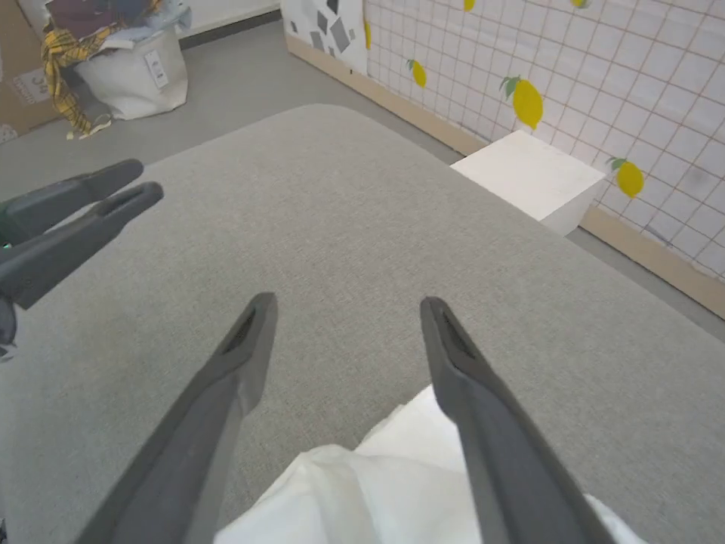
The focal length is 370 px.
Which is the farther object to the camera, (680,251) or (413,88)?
(413,88)

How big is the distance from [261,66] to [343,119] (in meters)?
1.305

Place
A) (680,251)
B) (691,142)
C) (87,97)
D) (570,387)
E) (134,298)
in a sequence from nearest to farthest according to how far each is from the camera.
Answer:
(570,387) < (134,298) < (691,142) < (680,251) < (87,97)

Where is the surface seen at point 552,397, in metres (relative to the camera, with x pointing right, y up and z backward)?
(0.127, -0.084, -0.257)

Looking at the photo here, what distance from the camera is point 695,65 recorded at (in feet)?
1.919

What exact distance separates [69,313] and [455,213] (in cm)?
37.2

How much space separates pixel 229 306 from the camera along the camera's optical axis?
0.995ft

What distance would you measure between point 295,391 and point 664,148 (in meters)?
0.774

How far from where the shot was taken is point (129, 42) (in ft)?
3.684

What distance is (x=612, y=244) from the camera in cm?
83.9

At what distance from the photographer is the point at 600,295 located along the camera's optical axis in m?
0.317

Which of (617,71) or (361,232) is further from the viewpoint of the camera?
(617,71)

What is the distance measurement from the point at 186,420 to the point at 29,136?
185.7cm

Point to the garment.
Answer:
(373, 491)

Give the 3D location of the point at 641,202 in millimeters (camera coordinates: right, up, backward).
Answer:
(541, 136, -751)

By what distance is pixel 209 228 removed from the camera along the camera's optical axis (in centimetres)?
36.7

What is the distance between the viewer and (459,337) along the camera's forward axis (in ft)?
0.306

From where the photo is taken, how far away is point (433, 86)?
3.385ft
